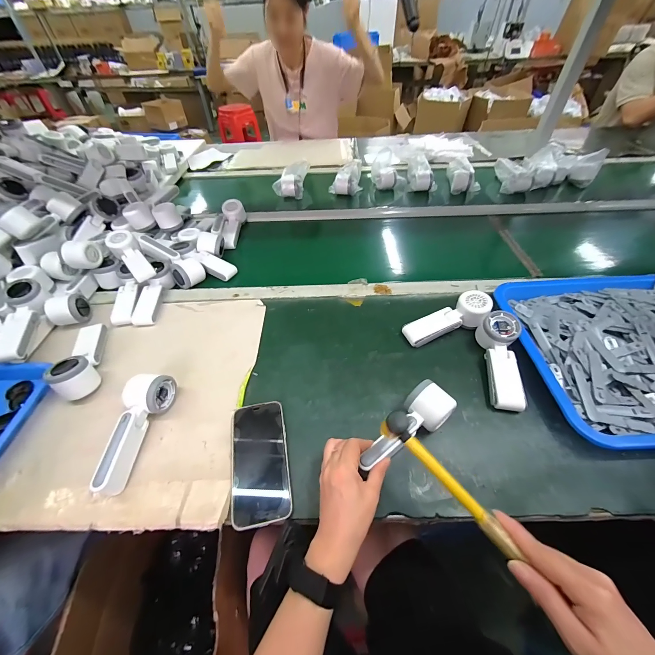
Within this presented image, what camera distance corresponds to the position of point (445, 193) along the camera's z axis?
1.017 m

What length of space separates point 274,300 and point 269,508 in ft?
1.279

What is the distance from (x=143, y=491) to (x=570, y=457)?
1.925 feet

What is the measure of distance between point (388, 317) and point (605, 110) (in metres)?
1.989

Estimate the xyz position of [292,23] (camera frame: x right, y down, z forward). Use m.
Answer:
(-0.129, -1.136, 1.077)

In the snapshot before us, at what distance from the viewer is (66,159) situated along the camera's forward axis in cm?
88.5

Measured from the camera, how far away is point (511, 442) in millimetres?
421

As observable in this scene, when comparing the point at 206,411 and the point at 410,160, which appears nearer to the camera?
the point at 206,411

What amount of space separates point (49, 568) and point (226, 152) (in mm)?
1509

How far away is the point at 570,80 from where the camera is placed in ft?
2.943

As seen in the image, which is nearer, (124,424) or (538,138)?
(124,424)

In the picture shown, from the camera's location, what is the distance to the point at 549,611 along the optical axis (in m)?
0.236

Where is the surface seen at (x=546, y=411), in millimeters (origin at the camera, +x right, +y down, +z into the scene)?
(334, 129, 440)

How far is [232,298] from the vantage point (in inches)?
25.14

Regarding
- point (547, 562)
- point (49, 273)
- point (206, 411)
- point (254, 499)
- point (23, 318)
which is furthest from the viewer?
point (49, 273)

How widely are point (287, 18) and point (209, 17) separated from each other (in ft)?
0.945

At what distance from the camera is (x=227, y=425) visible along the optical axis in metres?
0.450

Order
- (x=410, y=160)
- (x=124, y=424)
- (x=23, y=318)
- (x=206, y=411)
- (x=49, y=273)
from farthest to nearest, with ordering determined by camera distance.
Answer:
(x=410, y=160)
(x=49, y=273)
(x=23, y=318)
(x=206, y=411)
(x=124, y=424)

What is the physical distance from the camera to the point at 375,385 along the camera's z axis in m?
0.483

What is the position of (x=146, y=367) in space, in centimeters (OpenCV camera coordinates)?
(-32.3, 7.2, 51.3)

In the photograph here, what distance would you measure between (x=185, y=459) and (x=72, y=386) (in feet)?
0.761

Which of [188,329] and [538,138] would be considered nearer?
[188,329]

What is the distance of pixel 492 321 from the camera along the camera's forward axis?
1.637 feet
